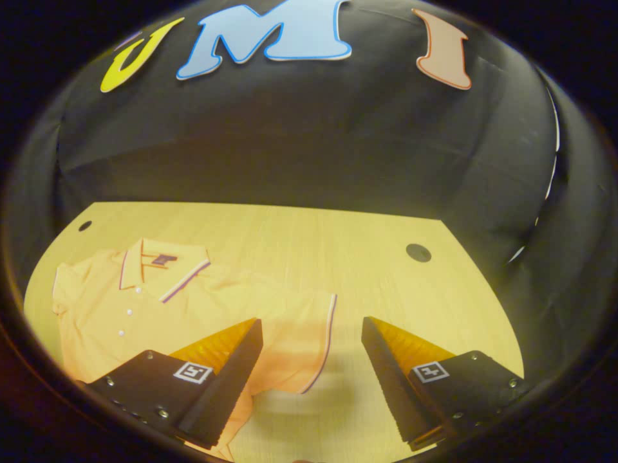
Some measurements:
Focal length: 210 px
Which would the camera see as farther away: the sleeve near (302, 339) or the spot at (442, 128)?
Probably the spot at (442, 128).
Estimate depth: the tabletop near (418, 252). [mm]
That's 369 mm.
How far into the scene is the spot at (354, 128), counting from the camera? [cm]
36.5 cm, roughly.
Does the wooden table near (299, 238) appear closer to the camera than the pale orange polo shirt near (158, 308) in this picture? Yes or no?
no
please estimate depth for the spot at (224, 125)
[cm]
It's roughly 35.0 cm from the lens.
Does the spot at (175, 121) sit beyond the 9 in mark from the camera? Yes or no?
yes
